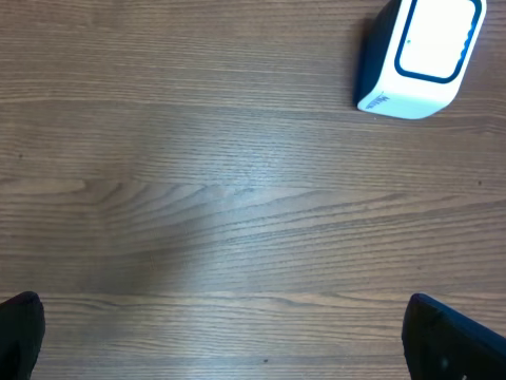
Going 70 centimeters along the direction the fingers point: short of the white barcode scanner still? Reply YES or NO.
NO
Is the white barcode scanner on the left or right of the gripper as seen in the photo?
right
